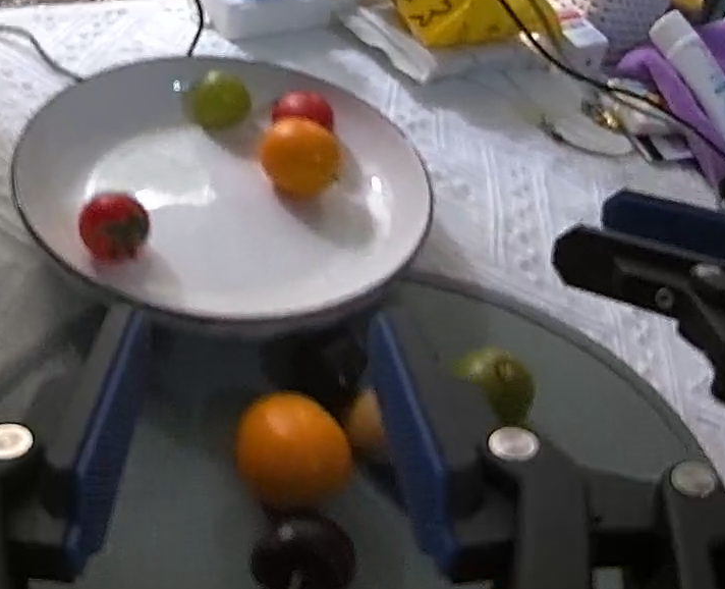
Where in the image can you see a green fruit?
[498,384]

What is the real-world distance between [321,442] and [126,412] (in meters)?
0.09

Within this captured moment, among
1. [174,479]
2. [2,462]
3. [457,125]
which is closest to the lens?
[2,462]

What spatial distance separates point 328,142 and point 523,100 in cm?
19.9

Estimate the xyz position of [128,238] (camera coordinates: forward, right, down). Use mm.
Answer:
(214, -84, -19)

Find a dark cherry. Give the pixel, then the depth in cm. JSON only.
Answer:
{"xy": [301, 549], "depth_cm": 16.0}

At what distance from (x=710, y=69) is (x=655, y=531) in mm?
421

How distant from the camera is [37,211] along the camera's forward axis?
20.9 cm

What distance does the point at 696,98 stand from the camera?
39.5cm

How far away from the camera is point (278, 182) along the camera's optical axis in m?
0.27

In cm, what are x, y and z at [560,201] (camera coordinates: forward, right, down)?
(34.5, 11.5, -4.9)

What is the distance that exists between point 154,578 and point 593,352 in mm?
201

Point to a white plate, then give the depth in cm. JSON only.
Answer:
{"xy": [218, 267], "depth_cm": 24.4}

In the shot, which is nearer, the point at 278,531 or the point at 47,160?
the point at 278,531

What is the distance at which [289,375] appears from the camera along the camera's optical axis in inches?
8.83

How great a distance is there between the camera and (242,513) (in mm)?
186

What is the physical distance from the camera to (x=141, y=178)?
0.26 meters

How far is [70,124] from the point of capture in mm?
248

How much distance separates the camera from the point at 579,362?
0.27m

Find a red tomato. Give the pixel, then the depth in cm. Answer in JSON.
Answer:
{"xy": [304, 111], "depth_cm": 28.7}

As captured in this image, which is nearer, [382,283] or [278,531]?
[278,531]
